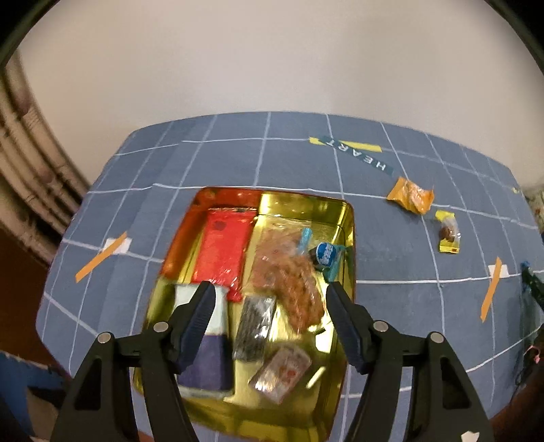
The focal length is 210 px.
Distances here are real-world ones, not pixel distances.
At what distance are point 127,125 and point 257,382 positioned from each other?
0.68m

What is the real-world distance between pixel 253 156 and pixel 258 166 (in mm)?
29

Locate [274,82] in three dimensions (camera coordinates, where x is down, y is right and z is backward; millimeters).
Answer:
(-307, 8, -355)

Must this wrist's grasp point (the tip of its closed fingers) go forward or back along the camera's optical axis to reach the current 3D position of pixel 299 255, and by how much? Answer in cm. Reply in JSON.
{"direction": "forward", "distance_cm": 6.6}

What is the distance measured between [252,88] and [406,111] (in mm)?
347

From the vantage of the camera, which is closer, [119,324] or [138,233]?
[119,324]

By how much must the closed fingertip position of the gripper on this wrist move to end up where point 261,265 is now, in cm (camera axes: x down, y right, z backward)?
(-0.1, -0.9, -7.7)

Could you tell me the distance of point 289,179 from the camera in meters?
0.30

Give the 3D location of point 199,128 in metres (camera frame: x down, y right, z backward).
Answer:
(-0.227, -0.158, -0.403)

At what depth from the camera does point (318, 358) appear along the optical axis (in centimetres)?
17.3

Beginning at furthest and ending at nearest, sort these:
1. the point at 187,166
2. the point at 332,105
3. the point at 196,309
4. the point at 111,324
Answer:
the point at 332,105 → the point at 187,166 → the point at 111,324 → the point at 196,309

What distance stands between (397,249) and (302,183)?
159mm

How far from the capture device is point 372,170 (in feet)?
0.99

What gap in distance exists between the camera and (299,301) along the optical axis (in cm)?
17.4

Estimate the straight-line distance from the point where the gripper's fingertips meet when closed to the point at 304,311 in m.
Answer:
0.06

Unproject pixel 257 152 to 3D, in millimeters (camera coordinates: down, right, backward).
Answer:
(-133, -23, -337)

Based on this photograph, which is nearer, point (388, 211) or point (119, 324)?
point (119, 324)

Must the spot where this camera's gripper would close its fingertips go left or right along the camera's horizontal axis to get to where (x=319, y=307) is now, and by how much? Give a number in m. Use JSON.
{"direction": "right", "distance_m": 0.045}

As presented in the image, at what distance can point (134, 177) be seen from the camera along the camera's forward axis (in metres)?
0.34

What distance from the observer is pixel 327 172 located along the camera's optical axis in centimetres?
30.2

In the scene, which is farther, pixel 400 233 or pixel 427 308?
pixel 400 233

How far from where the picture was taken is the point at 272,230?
240 millimetres

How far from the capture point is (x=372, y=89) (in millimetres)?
325

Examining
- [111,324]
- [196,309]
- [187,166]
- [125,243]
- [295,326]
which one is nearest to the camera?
[196,309]

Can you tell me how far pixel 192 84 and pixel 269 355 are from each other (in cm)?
51.3

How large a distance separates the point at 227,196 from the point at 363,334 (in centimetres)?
21.0

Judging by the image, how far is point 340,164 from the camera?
1.018 feet
